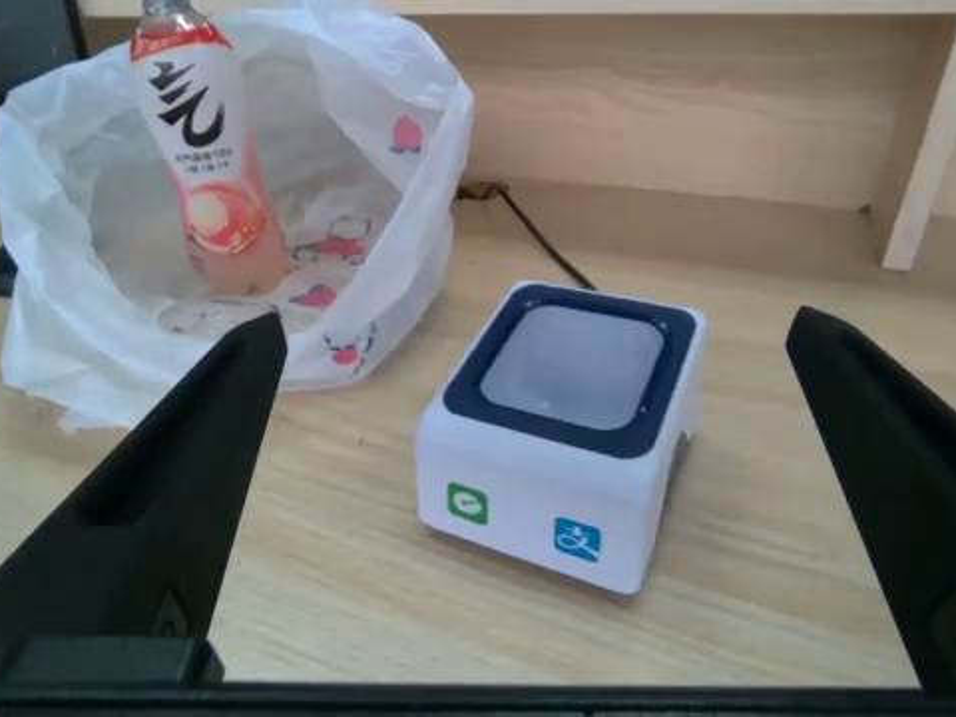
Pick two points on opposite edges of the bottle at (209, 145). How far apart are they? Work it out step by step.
Actual span ≈ 5.5 cm
Endpoints: (165, 157), (250, 135)
Span in pixels = √((250 - 165)² + (157 - 135)²) = 88 px
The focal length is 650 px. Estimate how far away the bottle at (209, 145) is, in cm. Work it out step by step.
Depth = focal length × actual span / span in pixels = 650 × 5.5 / 88 = 40.6 cm
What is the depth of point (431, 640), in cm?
25.3
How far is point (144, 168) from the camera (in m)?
0.512
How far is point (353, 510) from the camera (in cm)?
30.6
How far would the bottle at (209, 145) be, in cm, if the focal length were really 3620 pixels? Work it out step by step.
Depth = focal length × actual span / span in pixels = 3620 × 5.5 / 88 = 226.2 cm
